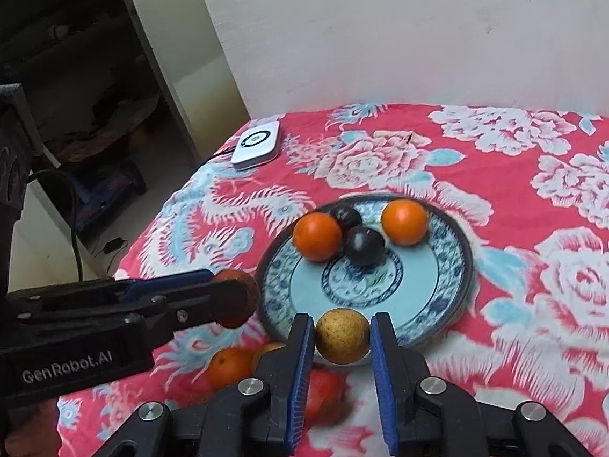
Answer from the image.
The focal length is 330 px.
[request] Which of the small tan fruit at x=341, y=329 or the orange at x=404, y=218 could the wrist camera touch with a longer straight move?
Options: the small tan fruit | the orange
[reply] the orange
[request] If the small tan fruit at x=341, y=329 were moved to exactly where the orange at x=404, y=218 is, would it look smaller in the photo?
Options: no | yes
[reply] yes
